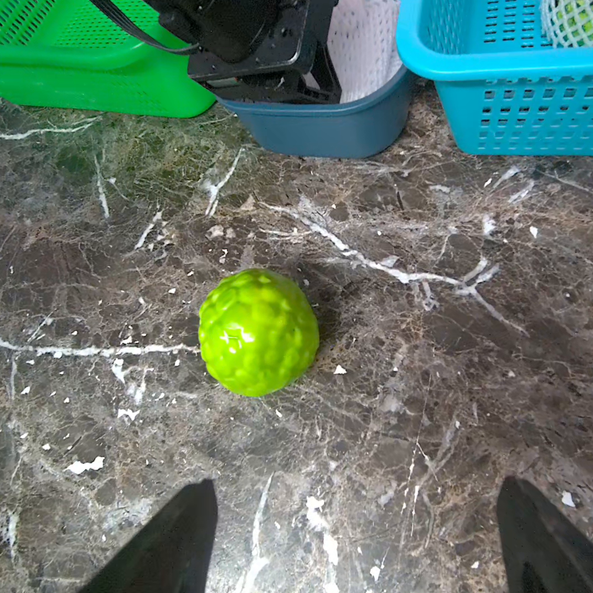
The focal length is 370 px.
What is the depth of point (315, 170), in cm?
32.4
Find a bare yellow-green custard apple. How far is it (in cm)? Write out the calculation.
Position in the image: (257, 333)
Endpoints: (232, 276), (280, 388)
Apparent size = √((280 - 232)² + (388 - 276)²) = 122 px
True size ≈ 7.0 cm
Depth = focal length × true size / apparent size = 370 × 7.0 / 122 = 21.2 cm
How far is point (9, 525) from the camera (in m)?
0.273
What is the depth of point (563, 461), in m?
0.213
